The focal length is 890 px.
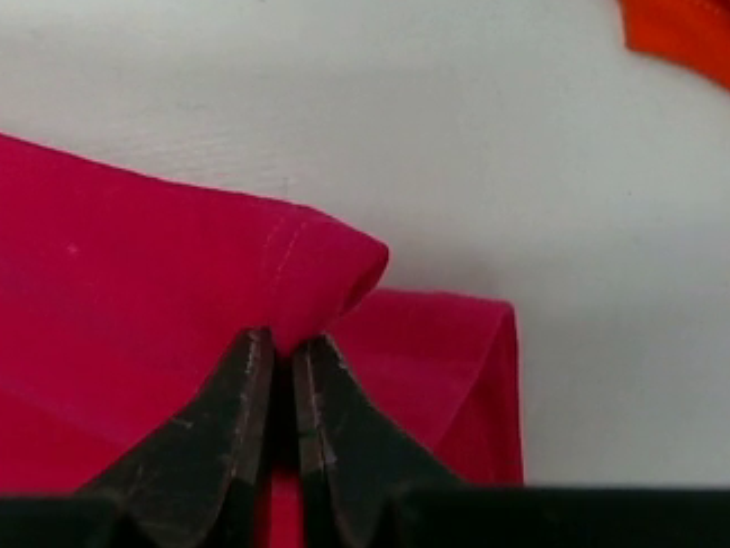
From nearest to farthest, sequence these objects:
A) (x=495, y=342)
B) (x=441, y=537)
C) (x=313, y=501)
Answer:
(x=441, y=537) → (x=313, y=501) → (x=495, y=342)

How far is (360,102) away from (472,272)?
6.0 centimetres

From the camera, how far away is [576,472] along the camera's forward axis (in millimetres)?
263

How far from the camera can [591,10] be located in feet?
0.879

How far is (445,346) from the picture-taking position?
250mm

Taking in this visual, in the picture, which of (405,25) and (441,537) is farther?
(405,25)

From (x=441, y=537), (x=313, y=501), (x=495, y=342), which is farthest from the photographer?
(x=495, y=342)

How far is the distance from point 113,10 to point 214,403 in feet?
0.609

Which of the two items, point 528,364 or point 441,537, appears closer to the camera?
point 441,537

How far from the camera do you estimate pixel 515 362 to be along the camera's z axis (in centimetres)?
25.8

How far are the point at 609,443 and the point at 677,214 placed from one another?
0.228 feet

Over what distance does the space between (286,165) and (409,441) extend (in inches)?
6.82

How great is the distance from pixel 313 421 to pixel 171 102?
17.7cm

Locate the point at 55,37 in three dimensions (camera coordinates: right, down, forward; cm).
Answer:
(-9.3, -7.1, 25.4)

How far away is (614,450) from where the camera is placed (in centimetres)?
26.4

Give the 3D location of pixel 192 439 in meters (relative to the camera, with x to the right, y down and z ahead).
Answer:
(-0.019, 0.018, 0.094)

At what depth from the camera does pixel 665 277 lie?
267mm

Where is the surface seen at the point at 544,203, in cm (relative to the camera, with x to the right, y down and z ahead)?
(5.2, -2.1, 26.5)

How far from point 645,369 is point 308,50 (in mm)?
135

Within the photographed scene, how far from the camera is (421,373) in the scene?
9.77 inches

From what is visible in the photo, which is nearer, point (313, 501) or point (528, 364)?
point (313, 501)

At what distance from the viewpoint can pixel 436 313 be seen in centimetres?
25.2

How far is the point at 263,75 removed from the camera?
10.19 inches
